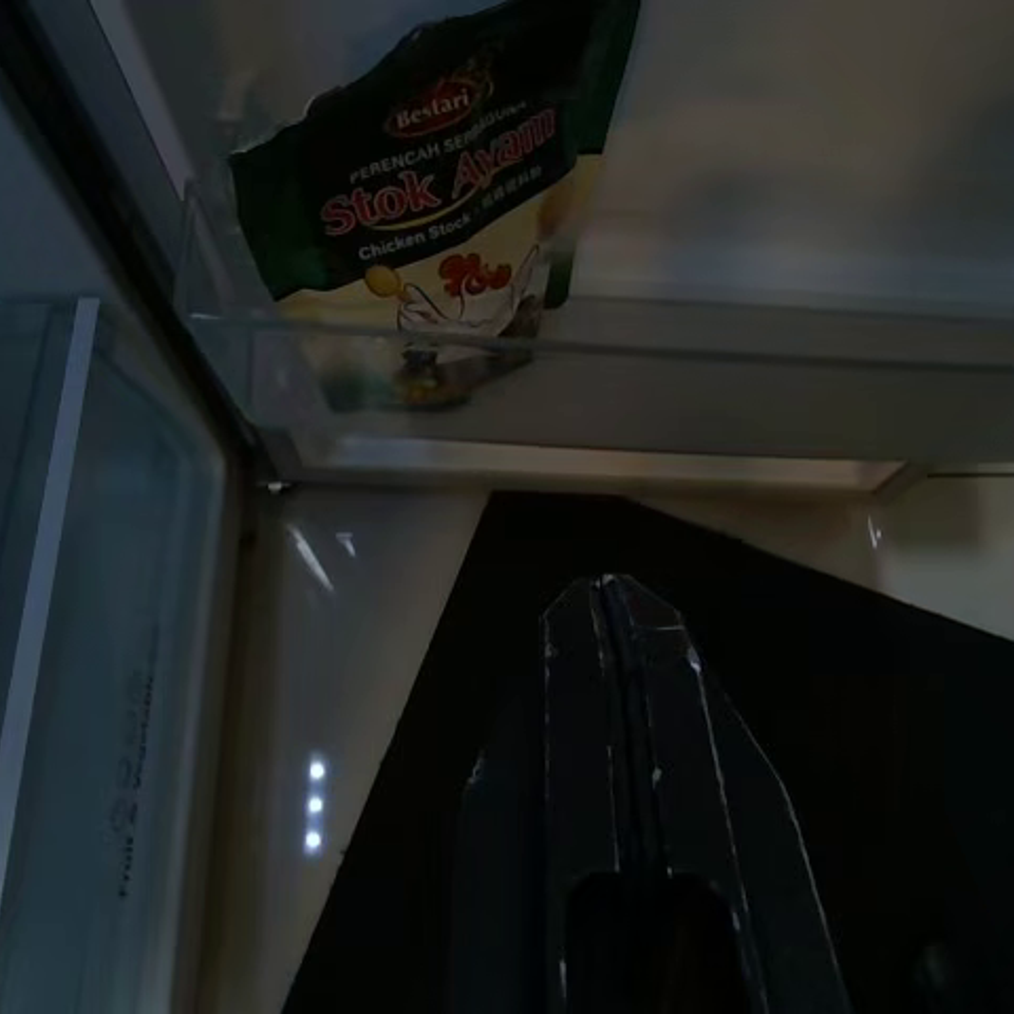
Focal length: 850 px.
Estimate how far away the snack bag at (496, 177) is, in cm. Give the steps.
Real span: about 14.3 cm
Edges: (289, 313), (614, 101)
Apparent span = sqrt((614 - 289)^2 + (313 - 101)^2) = 388 px
Depth = focal length * real span / apparent span = 850 * 14.3 / 388 = 31.3 cm
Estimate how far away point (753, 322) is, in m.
0.43
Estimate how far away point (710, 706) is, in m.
0.08
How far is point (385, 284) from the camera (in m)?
0.31
